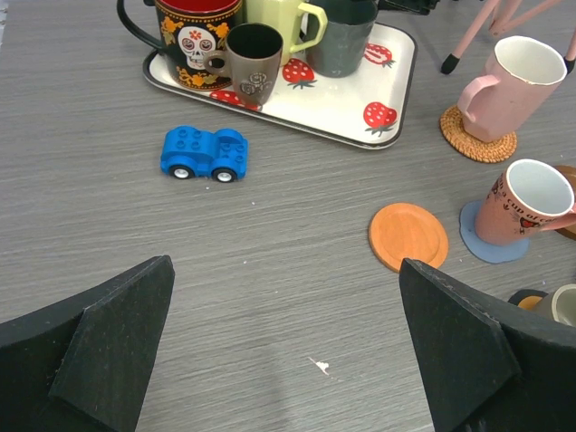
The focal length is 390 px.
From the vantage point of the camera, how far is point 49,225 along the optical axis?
406 mm

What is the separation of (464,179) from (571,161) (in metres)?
0.174

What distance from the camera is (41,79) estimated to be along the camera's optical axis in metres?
0.509

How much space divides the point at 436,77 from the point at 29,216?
0.570 meters

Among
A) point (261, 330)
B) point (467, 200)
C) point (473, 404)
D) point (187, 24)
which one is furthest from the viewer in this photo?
point (467, 200)

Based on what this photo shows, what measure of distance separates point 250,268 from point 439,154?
0.294 metres

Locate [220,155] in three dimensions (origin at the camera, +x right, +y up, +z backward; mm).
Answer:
(-77, 70, -450)

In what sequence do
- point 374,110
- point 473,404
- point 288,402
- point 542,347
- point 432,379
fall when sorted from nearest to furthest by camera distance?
point 542,347 → point 473,404 → point 432,379 → point 288,402 → point 374,110

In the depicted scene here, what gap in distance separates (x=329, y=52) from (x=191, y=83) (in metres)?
0.188

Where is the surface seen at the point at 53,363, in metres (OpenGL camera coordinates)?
(-0.045, -0.028, -0.075)

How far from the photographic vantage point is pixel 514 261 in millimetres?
438

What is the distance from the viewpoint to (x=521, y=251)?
44.2 centimetres

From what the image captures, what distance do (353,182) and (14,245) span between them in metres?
0.370

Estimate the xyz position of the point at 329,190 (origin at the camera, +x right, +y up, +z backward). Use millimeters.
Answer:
(49, 30, -463)

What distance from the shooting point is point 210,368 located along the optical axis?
35.1 cm

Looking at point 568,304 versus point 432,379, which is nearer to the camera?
point 432,379

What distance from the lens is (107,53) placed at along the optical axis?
54.5 centimetres

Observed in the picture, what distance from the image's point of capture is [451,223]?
457 mm

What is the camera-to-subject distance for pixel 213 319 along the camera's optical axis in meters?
0.373

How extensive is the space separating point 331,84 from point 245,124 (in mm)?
144

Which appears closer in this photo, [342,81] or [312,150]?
[312,150]

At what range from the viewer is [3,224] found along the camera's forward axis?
40.1cm

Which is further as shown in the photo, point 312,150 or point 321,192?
point 312,150
